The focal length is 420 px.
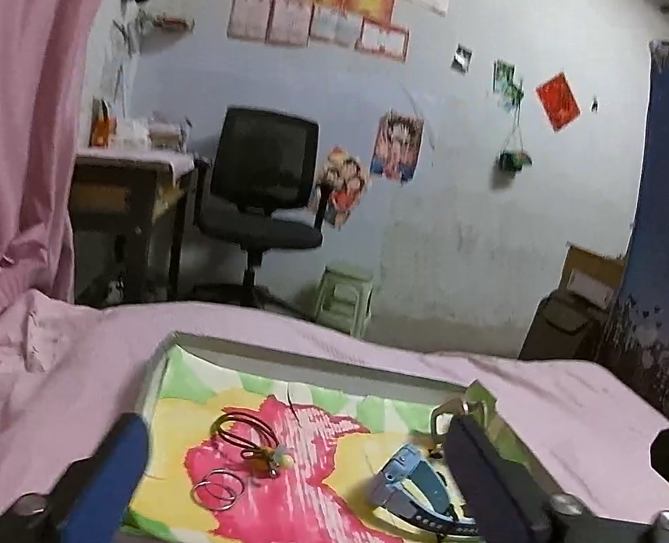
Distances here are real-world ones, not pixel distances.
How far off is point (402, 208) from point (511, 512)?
2.278m

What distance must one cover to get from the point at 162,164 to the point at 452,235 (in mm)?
1879

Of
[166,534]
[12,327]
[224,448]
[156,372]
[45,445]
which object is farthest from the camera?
[12,327]

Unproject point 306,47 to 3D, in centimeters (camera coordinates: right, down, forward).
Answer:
(-12.2, -115.5, 193.8)

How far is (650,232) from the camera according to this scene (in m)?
1.181

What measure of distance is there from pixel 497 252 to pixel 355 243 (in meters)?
0.946

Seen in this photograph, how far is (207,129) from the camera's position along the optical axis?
1925 mm

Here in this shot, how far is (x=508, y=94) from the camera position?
2.258 meters

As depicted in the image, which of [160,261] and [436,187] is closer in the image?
[160,261]

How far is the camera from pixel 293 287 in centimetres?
225.1

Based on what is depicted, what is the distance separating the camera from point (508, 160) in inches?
90.77

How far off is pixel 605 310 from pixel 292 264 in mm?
1547

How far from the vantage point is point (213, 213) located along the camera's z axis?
1.669 m

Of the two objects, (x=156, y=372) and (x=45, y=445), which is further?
(x=156, y=372)

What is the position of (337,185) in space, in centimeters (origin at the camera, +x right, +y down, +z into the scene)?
(2.0, -44.9, 217.0)

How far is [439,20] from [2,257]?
2.368 meters

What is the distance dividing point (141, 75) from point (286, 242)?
3.823 ft

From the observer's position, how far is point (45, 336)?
0.542m

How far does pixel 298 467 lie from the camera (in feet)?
0.970

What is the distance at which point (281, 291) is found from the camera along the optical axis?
88.07 inches

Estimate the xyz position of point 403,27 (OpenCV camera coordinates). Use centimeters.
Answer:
(40.4, -135.2, 201.7)

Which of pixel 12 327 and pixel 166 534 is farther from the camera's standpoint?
pixel 12 327

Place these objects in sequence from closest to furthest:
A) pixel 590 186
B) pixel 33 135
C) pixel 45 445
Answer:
pixel 45 445
pixel 33 135
pixel 590 186
